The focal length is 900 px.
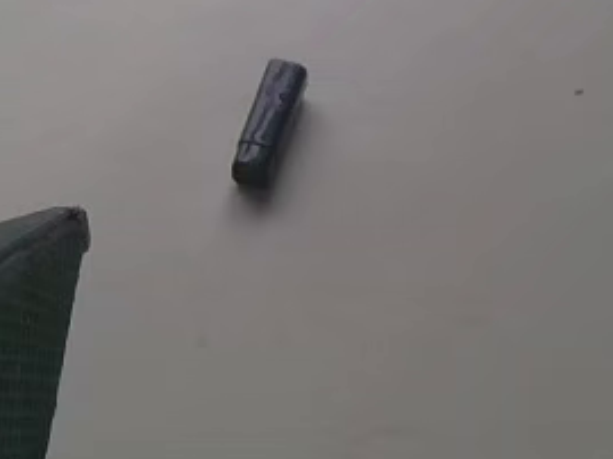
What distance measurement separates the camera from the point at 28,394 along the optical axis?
0.277 feet

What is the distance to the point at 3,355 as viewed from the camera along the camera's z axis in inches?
3.07

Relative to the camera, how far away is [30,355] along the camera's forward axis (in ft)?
0.279

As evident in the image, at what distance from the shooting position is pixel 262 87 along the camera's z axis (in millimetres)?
205

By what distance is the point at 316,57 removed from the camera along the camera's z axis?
216 mm

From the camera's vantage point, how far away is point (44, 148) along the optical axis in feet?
0.636

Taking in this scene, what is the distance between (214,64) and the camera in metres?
0.212

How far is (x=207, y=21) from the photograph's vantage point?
219 millimetres

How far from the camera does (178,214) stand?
0.620ft
